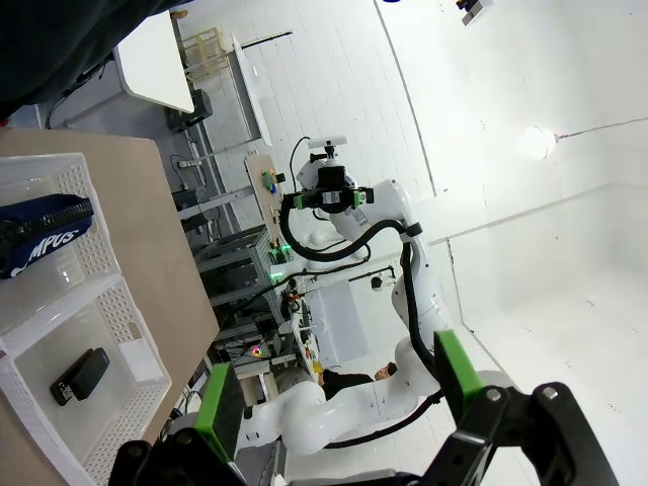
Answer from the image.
Depth estimate for the surface at (x=273, y=99), please. [cm]
Answer:
Approximately 364 cm.
If you stretched a string from the surface at (x=569, y=104) straight to the surface at (x=60, y=452), how long would it be, in cm?
Answer:
Approximately 489 cm.
What distance is the surface at (x=465, y=184) from the camera at, in cm?
Answer:
It's roughly 371 cm from the lens.
